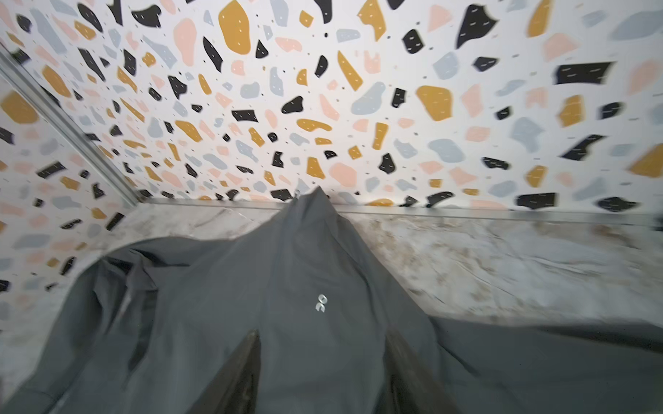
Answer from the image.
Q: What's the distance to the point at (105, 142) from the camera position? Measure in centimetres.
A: 62 cm
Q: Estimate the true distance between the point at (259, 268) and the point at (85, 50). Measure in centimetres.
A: 52 cm
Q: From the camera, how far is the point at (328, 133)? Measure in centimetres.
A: 45 cm
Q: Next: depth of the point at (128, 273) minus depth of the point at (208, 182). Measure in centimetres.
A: -16 cm
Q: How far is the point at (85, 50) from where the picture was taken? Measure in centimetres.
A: 45 cm
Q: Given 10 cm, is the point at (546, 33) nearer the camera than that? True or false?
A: false
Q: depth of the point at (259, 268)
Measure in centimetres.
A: 42 cm
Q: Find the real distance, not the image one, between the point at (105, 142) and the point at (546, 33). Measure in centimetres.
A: 91 cm
